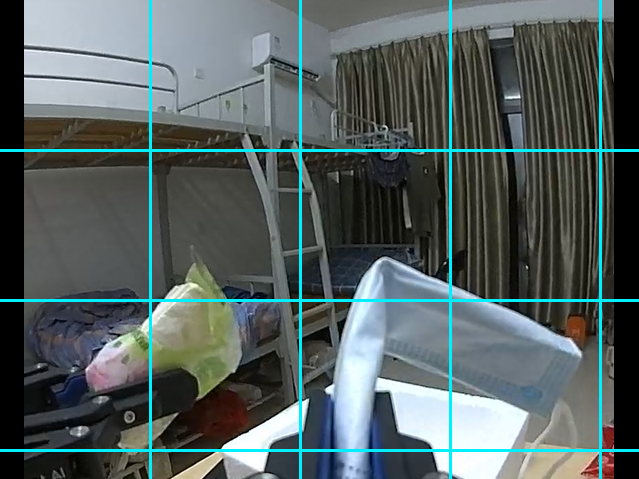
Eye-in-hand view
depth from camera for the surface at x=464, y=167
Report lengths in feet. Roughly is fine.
12
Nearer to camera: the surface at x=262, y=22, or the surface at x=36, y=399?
surface at x=36, y=399
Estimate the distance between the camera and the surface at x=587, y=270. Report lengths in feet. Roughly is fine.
10
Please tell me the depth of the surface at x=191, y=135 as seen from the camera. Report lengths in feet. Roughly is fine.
6
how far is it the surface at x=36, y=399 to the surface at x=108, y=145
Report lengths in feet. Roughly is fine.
6
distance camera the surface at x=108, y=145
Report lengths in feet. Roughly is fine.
6
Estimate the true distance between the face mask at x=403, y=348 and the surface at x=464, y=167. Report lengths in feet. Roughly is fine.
12
